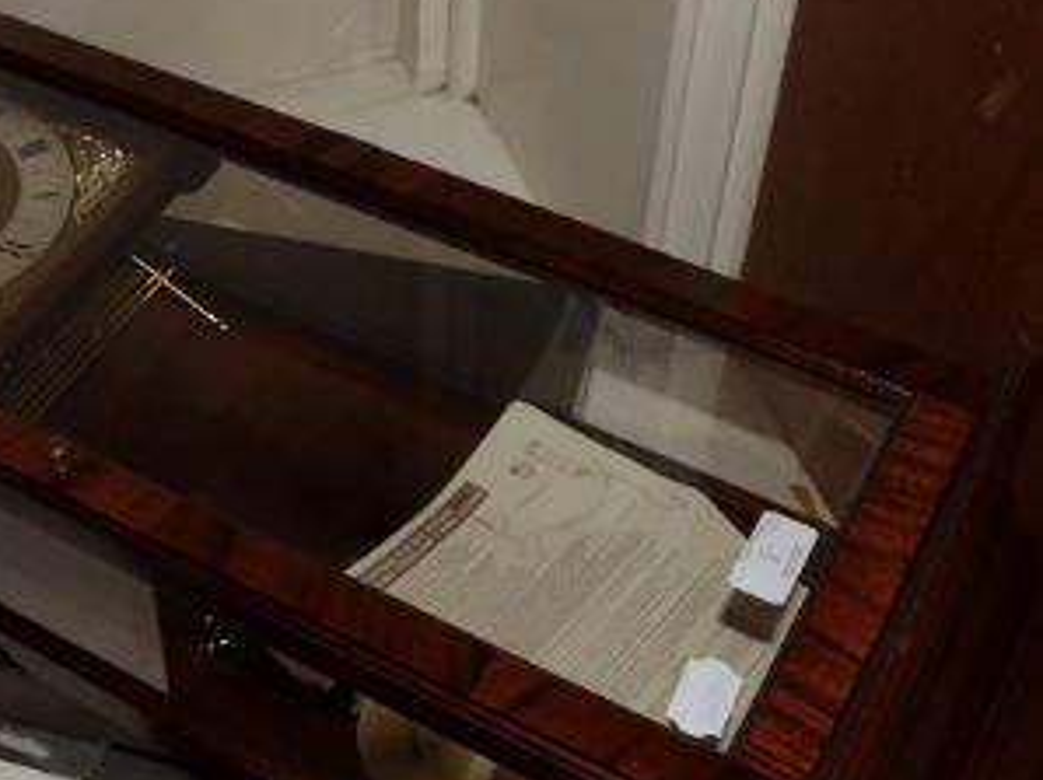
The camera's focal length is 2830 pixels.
**Question:** Work out how far the glass panel located at (264, 348) is from the paper certificate located at (579, 564).
1: 20 cm
2: 10 cm
**Answer:** 1

